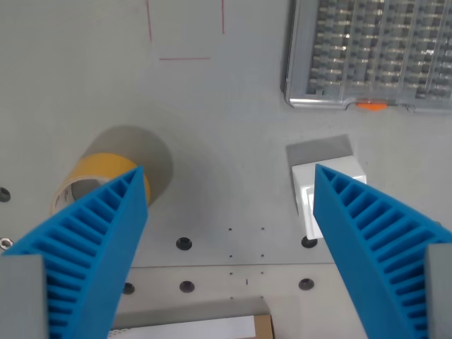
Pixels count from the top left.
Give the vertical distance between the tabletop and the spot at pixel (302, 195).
4.8 cm.
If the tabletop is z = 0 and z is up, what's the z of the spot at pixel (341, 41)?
1.8 cm.
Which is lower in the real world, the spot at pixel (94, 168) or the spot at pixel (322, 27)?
The spot at pixel (322, 27).
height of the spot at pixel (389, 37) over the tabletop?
2.1 cm.
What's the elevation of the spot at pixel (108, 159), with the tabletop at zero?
1.6 cm.
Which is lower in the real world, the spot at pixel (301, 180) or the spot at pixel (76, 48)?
The spot at pixel (76, 48).
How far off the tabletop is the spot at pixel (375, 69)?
1.9 cm.
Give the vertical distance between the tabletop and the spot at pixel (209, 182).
0.0 cm.
